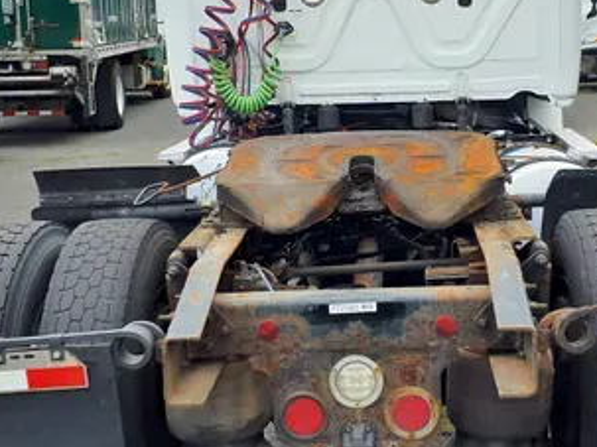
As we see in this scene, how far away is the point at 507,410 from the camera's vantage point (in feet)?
9.53

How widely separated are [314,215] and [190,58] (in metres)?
2.42

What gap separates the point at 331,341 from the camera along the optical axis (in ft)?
9.57

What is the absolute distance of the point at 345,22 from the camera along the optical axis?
558 cm

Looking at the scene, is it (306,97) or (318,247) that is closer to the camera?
(318,247)

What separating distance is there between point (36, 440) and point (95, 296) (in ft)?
1.58

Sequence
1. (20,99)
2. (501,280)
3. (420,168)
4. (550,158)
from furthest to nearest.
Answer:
(20,99)
(550,158)
(420,168)
(501,280)

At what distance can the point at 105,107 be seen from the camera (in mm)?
16009

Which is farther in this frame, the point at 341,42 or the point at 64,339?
the point at 341,42

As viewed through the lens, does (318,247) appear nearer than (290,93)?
Yes

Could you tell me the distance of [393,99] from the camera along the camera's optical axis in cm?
566

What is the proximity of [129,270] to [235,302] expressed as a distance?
1.65 ft

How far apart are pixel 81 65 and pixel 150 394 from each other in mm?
12026

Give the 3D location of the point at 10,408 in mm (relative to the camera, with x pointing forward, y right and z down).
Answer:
(2962, -753, 485)

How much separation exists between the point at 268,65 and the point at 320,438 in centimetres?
301

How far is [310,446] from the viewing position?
2.99 metres

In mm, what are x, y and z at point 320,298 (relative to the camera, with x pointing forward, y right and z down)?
(2935, 61, 202)

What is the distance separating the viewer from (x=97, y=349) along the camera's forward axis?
291cm

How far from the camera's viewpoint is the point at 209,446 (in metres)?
3.09

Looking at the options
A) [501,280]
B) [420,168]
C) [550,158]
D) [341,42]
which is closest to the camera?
[501,280]

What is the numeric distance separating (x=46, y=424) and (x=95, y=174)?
165 cm

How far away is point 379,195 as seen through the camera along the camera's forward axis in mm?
3582

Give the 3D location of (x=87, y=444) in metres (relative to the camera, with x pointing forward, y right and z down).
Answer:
(2.98, -0.56, 0.59)
